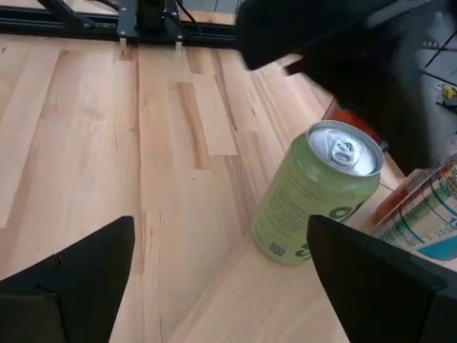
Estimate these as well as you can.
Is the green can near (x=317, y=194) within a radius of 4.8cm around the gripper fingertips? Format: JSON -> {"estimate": false}
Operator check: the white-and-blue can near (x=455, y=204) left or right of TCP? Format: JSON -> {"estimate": "right"}
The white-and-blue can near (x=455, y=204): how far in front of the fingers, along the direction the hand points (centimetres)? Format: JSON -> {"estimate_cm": 8.3}
